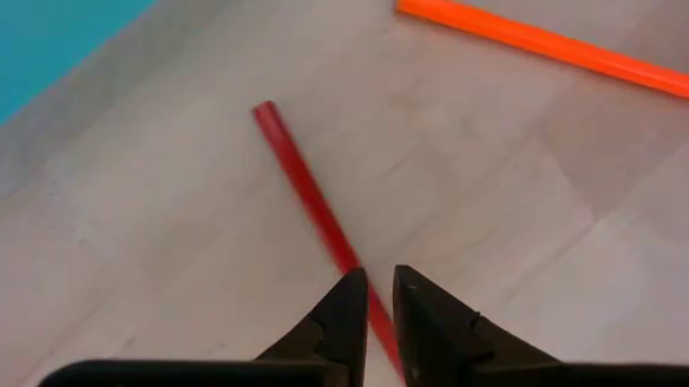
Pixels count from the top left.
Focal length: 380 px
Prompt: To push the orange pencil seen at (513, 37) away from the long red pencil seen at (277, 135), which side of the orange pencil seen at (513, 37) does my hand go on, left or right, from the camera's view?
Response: Left

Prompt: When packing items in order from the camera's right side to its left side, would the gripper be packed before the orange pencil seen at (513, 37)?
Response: No

